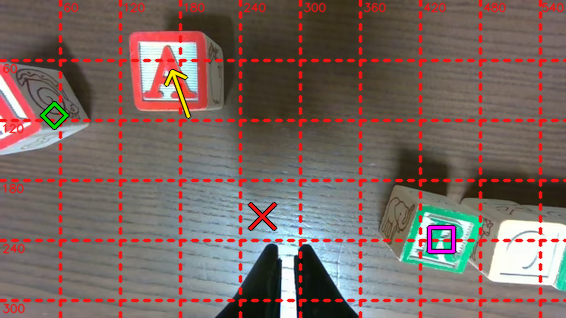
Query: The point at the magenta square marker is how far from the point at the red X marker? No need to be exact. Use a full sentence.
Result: Measured in 3D, the distance from the point at the red X marker to the point at the magenta square marker is 9 centimetres.
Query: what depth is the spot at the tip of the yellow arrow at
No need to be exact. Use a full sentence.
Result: The z-distance from the camera to the spot at the tip of the yellow arrow is 11 centimetres.
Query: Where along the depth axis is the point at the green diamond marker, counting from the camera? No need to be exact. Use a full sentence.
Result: The point at the green diamond marker is at a depth of 12 centimetres.
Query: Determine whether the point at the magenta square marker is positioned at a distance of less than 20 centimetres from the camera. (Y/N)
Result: Y.
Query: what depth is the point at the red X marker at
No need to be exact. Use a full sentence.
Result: The point at the red X marker is at a depth of 15 centimetres.
